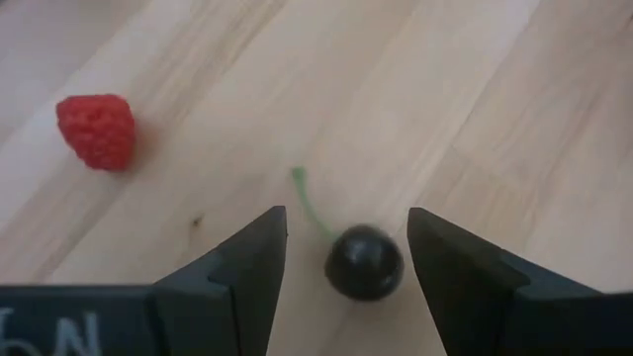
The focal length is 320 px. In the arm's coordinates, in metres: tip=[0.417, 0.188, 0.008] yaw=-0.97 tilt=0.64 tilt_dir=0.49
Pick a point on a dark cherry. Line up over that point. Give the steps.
Dark cherry: pixel (365, 262)
Spot straight below the gripper: (342, 233)
Gap right in the picture ≈ 0.007 m
Gap up in the picture ≈ -0.010 m
Picture right, in the arm's axes = (cos(yaw), sin(yaw)) = (cos(-0.97), sin(-0.97)) = (0.565, -0.825)
Picture up, in the arm's axes = (-sin(yaw), cos(yaw)) = (0.825, 0.565)
Move = gap right × picture right + gap up × picture up = 0.007 × (0.565, -0.825) + (-0.010) × (0.825, 0.565) = (-0.004, -0.011) m
New position = tip + move = (0.417, 0.188) + (-0.004, -0.011) = (0.413, 0.177) m
Length of the move = √((-0.004)² + (-0.011)²) = 0.012 m
Lined up before moving (within 0.02 m)? 0.012 < 0.02, so yes
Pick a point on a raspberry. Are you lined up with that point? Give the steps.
Raspberry: pixel (96, 131)
Spot straight below the gripper: (342, 233)
Gap right in the picture ≈ -0.083 m
Gap up in the picture ≈ 0.030 m
Picture right, in the arm's axes = (cos(yaw), sin(yaw)) = (cos(-0.97), sin(-0.97)) = (0.565, -0.825)
Picture up, in the arm's axes = (-sin(yaw), cos(yaw)) = (0.825, 0.565)
Move = gap right × picture right + gap up × picture up = -0.083 × (0.565, -0.825) + 0.030 × (0.825, 0.565) = (-0.022, 0.085) m
New position = tip + move = (0.417, 0.188) + (-0.022, 0.085) = (0.395, 0.273) m
Length of the move = √((-0.022)² + 0.085²) = 0.088 m
Lined up (within 0.02 m)? 0.088 ≥ 0.02, so no
